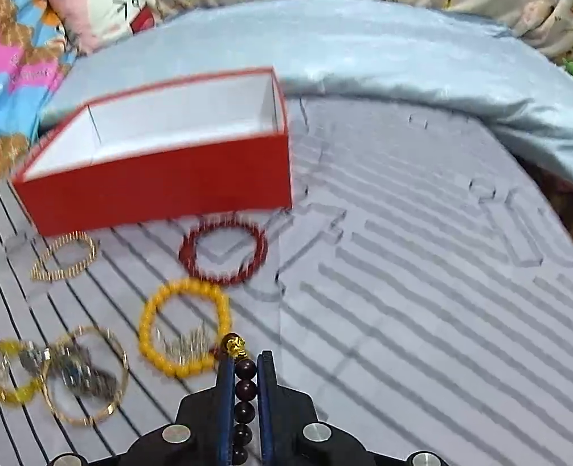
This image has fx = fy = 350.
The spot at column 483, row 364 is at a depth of 16.8 cm.
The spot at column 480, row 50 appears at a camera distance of 68.0 cm.
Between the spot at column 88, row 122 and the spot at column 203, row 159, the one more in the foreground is the spot at column 203, row 159.
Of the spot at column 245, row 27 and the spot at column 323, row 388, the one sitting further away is the spot at column 245, row 27.
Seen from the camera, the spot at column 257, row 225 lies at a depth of 25.9 cm.
